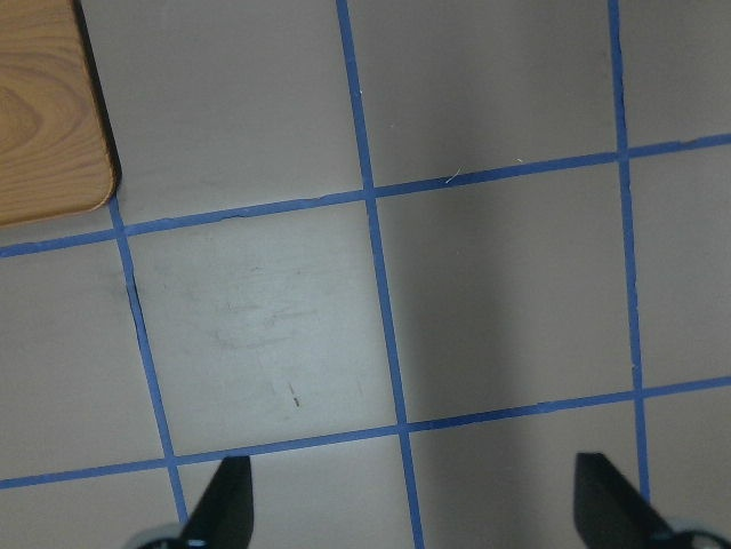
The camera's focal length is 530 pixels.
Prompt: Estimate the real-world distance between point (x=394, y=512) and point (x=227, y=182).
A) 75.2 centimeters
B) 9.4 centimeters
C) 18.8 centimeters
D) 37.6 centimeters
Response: D

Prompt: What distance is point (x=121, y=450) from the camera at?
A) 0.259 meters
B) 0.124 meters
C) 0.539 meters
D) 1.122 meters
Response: C

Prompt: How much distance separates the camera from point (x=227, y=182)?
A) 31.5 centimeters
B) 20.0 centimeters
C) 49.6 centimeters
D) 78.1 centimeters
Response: C

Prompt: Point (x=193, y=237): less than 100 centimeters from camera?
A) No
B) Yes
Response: B

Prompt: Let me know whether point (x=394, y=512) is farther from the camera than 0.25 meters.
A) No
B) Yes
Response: B

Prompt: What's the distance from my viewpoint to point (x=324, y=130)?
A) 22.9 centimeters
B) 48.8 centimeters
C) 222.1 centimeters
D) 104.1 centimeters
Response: B

